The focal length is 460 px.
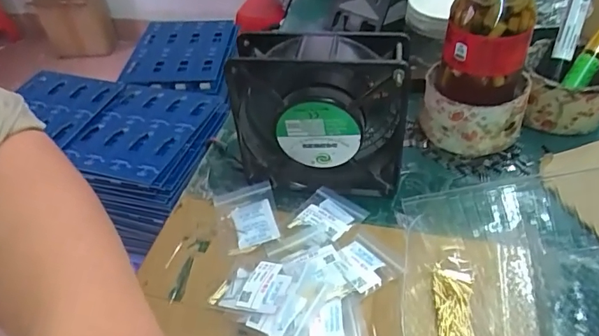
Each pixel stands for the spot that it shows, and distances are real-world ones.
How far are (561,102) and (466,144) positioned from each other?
8.3 centimetres

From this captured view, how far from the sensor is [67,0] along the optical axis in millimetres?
1936

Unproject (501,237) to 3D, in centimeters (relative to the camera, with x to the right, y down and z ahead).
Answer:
(13.9, 4.8, 31.5)

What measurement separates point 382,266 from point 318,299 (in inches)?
1.97

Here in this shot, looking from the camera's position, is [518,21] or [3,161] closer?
[3,161]

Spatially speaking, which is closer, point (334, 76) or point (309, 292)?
point (309, 292)

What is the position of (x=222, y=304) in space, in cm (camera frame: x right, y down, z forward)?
(-4.9, 8.7, 29.1)

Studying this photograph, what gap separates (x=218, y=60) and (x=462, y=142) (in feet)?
1.645

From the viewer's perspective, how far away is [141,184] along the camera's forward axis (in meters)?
0.567

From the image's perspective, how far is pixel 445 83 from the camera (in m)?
0.377

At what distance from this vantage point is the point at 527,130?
0.398 meters

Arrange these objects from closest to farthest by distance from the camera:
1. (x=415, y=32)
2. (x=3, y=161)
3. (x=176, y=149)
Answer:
(x=3, y=161)
(x=415, y=32)
(x=176, y=149)

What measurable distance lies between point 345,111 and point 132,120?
1.437ft

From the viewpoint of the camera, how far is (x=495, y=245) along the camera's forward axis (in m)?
0.309

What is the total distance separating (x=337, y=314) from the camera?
27.6 cm

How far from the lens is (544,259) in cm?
30.6

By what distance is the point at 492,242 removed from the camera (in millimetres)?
311

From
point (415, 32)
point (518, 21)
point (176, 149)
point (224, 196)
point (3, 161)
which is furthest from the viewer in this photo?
point (176, 149)

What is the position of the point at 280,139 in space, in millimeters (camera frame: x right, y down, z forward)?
(-14, -21, 333)

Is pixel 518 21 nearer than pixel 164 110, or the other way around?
pixel 518 21

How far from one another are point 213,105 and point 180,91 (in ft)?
0.277

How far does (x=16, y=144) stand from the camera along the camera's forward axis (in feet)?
0.955

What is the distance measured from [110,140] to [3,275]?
1.285ft
